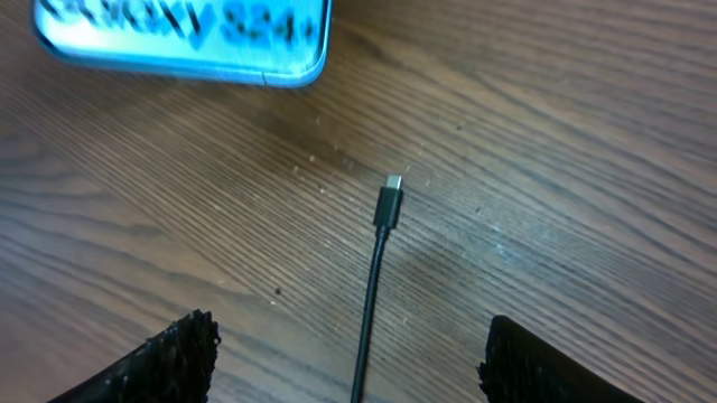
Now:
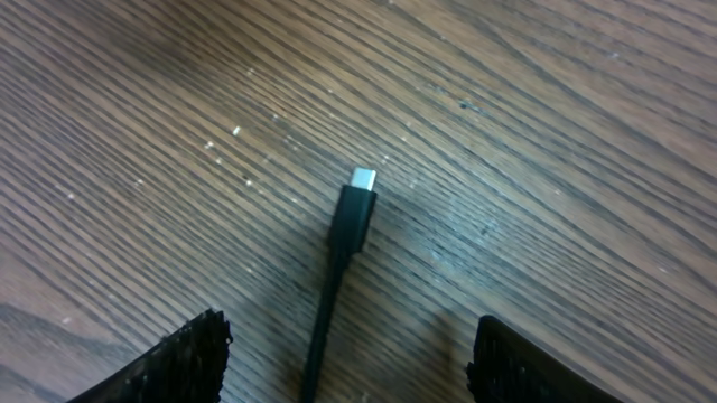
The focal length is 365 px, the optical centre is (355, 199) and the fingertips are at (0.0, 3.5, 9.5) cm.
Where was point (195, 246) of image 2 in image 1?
[292, 233]
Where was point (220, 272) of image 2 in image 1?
[307, 247]
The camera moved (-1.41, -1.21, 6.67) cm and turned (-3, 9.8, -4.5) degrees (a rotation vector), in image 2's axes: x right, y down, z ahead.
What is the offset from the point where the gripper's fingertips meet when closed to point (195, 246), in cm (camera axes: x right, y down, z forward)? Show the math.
Same point in image 1: (292, 233)
Lens distortion: small
With the camera's turn undone = (292, 233) rotated by (3, -9.8, 4.5) degrees = (224, 207)
Shift in y = 207 − 246 = -39 px
Pixels from centre = 207 − 199 = 8 px
Depth = (focal length × move down − pixels from centre × move ahead) / shift = (365 × (-1.21) − 8 × 6.67) / (-39) = (-441.65 − 53.36) / (-39) = -495.01 / (-39) = 12.7 cm
Right of the camera = (x − centre x) × depth / focal length = (195 − 355) × 12.7 / 365 = -5.6 cm
Down from the camera = (y − centre y) × depth / focal length = (246 − 199) × 12.7 / 365 = 1.6 cm
Offset = (right, down, depth) − fingertips = (-5.6, 1.6, 12.7) − (0.0, 3.5, 9.5) = (-5.6, -1.9, 3.2) cm
Is that point where the fingertips would close? no
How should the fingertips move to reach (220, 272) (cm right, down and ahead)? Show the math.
Same point in image 1: (307, 247)
Lens distortion: small
With the camera's turn undone = (307, 247) rotated by (3, -9.8, 4.5) degrees = (239, 223)
Shift in y = 223 − 272 = -49 px
Pixels from centre = 223 − 199 = 24 px
Depth = (focal length × move down − pixels from centre × move ahead) / shift = (365 × (-1.21) − 24 × 6.67) / (-49) = (-441.65 − 160.08) / (-49) = -601.73 / (-49) = 12.3 cm
Right of the camera = (x − centre x) × depth / focal length = (220 − 355) × 12.3 / 365 = -4.5 cm
Down from the camera = (y − centre y) × depth / focal length = (272 − 199) × 12.3 / 365 = 2.5 cm
Offset = (right, down, depth) − fingertips = (-4.5, 2.5, 12.3) − (0.0, 3.5, 9.5) = (-4.5, -1.0, 2.8) cm
Is that point where the fingertips would close? no
